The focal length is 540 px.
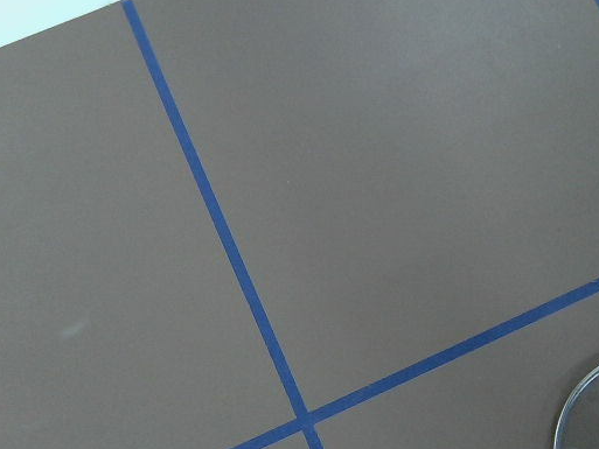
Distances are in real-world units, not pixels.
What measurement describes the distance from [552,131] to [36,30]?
47.2 centimetres

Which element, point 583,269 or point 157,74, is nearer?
point 583,269

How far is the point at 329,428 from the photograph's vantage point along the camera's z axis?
428mm

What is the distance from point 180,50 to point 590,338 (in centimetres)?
43.2

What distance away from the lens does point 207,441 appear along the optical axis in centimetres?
42.6

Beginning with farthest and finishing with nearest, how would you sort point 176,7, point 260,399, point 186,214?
1. point 176,7
2. point 186,214
3. point 260,399

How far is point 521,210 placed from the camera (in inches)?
18.33

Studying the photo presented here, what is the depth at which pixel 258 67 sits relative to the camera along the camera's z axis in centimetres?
49.0

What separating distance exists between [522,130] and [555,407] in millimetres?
238

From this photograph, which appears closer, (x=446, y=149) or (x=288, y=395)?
(x=288, y=395)

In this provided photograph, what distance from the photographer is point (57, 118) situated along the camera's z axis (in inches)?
18.86

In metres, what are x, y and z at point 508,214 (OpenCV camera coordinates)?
(0.180, -0.009, 0.465)

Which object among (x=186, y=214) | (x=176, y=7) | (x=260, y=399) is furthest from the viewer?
(x=176, y=7)

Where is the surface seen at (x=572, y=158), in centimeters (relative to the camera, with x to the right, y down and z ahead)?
(24.0, -5.8, 47.5)

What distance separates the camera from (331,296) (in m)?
0.450

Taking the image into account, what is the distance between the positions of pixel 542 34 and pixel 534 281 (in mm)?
227

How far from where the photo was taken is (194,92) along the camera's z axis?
0.485 metres

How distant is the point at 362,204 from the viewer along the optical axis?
466mm

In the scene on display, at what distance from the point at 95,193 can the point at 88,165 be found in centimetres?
2.6

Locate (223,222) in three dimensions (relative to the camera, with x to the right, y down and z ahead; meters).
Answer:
(-0.064, -0.002, 0.462)

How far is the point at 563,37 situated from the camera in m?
0.498

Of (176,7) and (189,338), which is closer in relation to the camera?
(189,338)

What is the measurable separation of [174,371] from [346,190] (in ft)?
0.681
